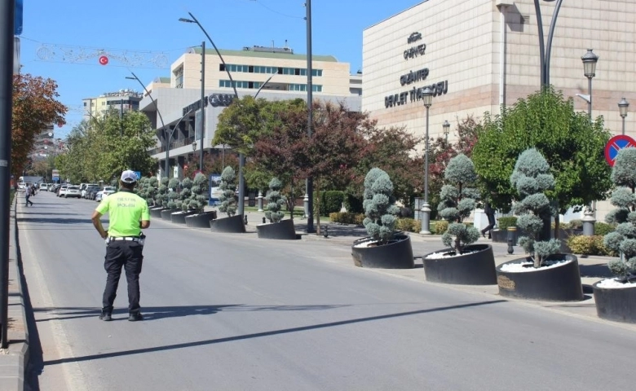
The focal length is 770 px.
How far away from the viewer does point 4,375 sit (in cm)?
630

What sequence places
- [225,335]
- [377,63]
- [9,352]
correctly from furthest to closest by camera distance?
1. [377,63]
2. [225,335]
3. [9,352]

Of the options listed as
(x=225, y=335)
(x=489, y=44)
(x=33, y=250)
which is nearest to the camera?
(x=225, y=335)

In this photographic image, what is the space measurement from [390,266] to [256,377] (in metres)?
10.9

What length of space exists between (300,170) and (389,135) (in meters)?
10.5

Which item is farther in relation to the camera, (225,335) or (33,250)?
(33,250)

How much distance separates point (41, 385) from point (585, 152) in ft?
38.0

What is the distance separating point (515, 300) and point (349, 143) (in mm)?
17195

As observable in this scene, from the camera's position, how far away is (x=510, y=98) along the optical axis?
141 ft

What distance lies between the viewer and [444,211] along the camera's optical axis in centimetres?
1551

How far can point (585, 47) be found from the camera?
45.1 metres

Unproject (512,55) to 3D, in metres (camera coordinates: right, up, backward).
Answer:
(10.98, 7.89, -43.34)

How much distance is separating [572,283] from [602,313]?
158 cm

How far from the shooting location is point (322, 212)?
4750 centimetres

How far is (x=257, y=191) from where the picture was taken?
7419 centimetres

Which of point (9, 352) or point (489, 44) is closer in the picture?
point (9, 352)

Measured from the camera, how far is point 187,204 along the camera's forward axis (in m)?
36.7

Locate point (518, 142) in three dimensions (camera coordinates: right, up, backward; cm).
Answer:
(397, 106, -1521)

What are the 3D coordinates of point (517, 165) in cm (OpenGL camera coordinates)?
(347, 52, -1336)

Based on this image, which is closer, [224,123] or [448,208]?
[448,208]

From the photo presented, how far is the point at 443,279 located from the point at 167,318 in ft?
22.0

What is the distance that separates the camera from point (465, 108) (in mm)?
45188

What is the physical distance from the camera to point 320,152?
28.9 m
